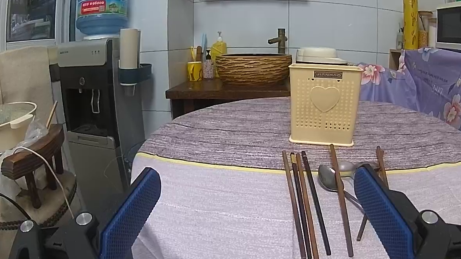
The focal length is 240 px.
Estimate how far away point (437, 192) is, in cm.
25.9
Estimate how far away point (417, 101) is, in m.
1.023
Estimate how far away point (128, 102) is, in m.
0.986
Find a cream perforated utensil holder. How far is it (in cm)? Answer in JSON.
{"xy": [325, 91], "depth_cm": 43.8}
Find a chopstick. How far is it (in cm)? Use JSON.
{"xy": [334, 155], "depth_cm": 38.8}
